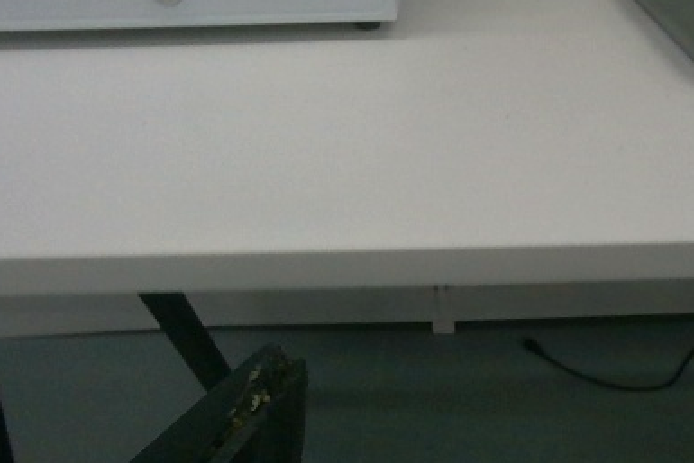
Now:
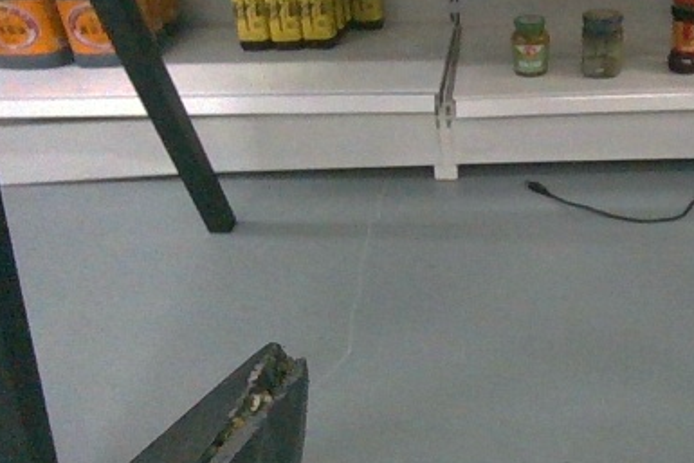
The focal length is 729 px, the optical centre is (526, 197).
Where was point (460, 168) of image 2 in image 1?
[457, 324]
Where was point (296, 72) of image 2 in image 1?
hidden
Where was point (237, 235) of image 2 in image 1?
hidden
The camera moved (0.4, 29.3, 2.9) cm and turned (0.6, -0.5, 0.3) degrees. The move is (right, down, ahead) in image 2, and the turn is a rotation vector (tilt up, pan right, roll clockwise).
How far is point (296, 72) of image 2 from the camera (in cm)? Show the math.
In image 1: hidden, so can't triangulate
Depth ≈ 127.2 cm
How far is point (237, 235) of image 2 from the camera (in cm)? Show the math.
In image 1: hidden, so can't triangulate
Depth ≈ 115.0 cm
